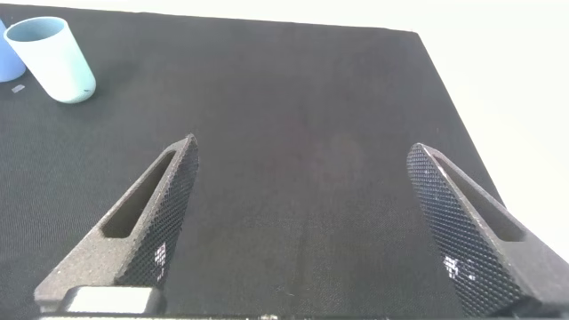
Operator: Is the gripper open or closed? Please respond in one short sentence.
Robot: The gripper is open.
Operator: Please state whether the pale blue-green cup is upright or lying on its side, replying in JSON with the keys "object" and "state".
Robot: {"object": "pale blue-green cup", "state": "upright"}
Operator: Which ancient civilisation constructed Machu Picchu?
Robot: The Inca civilisation
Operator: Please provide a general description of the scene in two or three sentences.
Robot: Two separated gripper fingers with textured inner surfaces extend over a dark, mostly bare surface. A pale blue-green cup stands near the upper left corner, with a bluer object partly visible at the edge beside it and a small pale scrap nearby. A plain white area lies beyond the dark surface.
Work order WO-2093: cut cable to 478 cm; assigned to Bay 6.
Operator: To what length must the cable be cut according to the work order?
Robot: 478 cm
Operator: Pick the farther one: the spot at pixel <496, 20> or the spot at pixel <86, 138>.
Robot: The spot at pixel <496, 20>
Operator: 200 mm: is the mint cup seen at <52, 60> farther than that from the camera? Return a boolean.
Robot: True
